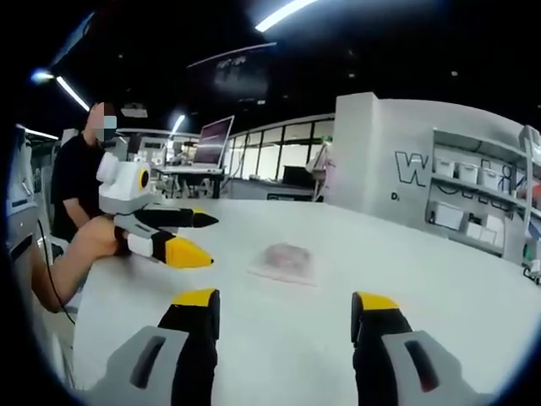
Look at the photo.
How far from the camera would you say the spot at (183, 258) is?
approximately 6.0 in
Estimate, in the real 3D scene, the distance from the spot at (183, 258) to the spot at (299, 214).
approximately 24.2 in
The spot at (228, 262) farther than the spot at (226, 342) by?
approximately 5.7 in
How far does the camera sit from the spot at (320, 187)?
approximately 119.4 in
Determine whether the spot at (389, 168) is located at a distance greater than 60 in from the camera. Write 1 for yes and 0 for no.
1
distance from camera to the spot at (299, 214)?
approximately 29.1 in
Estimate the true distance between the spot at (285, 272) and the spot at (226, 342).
approximately 5.9 in
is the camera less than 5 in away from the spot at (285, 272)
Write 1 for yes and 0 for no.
0
